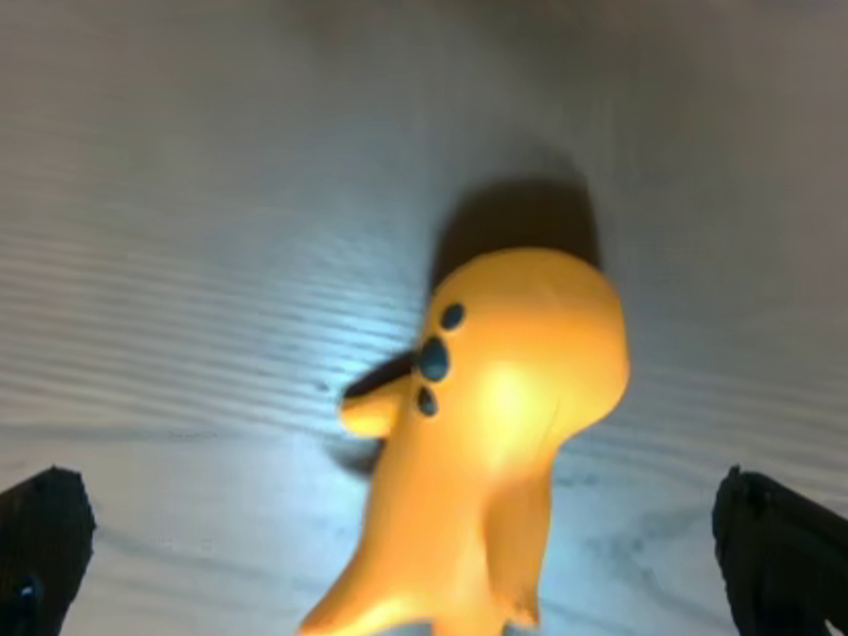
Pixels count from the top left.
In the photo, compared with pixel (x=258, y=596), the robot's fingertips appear higher.
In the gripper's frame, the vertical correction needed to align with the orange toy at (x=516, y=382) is 38 mm down.
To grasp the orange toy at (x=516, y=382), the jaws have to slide right.
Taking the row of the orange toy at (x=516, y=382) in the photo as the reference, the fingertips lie below it.
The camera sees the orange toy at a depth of 187 mm.
